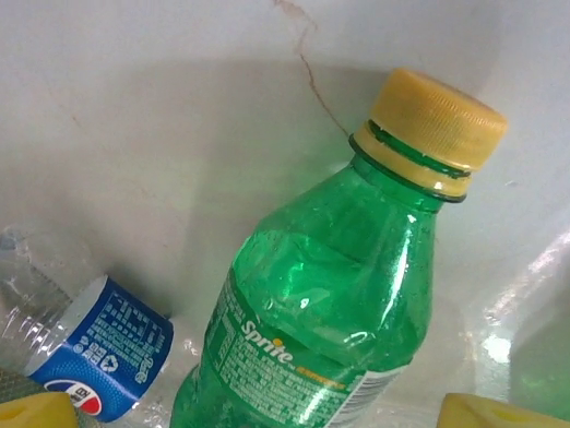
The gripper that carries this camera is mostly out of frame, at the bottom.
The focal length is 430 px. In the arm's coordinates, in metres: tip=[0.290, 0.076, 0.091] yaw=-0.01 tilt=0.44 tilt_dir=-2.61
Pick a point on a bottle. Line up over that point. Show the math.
Bottle: pixel (322, 313)
Where the gripper would land: (288, 345)
Gap right in the image ≈ 0.006 m
Gap up in the image ≈ 0.008 m
Image right, in the arm's axes = (cos(yaw), sin(yaw)) = (cos(-0.01), sin(-0.01)) = (1.000, -0.010)
Image up, in the arm's axes = (-sin(yaw), cos(yaw)) = (0.010, 1.000)
Move = gap right × image right + gap up × image up = 0.006 × (1.000, -0.010) + 0.008 × (0.010, 1.000) = (0.006, 0.008) m
New position = tip + move = (0.290, 0.076) + (0.006, 0.008) = (0.296, 0.084) m
Length of the move = √(0.006² + 0.008²) = 0.010 m
Lined up already (within 0.02 m)? 0.010 < 0.02, so yes
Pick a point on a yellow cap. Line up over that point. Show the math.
Yellow cap: pixel (446, 125)
Where the gripper would land: (288, 345)
Gap right in the image ≈ 0.022 m
Gap up in the image ≈ 0.051 m
Image right, in the arm's axes = (cos(yaw), sin(yaw)) = (cos(-0.01), sin(-0.01)) = (1.000, -0.010)
Image up, in the arm's axes = (-sin(yaw), cos(yaw)) = (0.010, 1.000)
Move = gap right × image right + gap up × image up = 0.022 × (1.000, -0.010) + 0.051 × (0.010, 1.000) = (0.023, 0.051) m
New position = tip + move = (0.290, 0.076) + (0.023, 0.051) = (0.313, 0.127) m
Length of the move = √(0.023² + 0.051²) = 0.056 m
Lined up already (within 0.02 m)? 0.056 ≥ 0.02, so no
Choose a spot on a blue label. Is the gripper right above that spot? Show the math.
Blue label: pixel (108, 360)
Where the gripper would land: (288, 345)
Gap right in the image ≈ -0.079 m
Gap up in the image ≈ -0.060 m
Image right, in the arm's axes = (cos(yaw), sin(yaw)) = (cos(-0.01), sin(-0.01)) = (1.000, -0.010)
Image up, in the arm's axes = (-sin(yaw), cos(yaw)) = (0.010, 1.000)
Move = gap right × image right + gap up × image up = -0.079 × (1.000, -0.010) + (-0.060) × (0.010, 1.000) = (-0.080, -0.059) m
New position = tip + move = (0.290, 0.076) + (-0.080, -0.059) = (0.210, 0.017) m
Length of the move = √((-0.080)² + (-0.059)²) = 0.099 m
Lined up (within 0.02 m)? 0.099 ≥ 0.02, so no
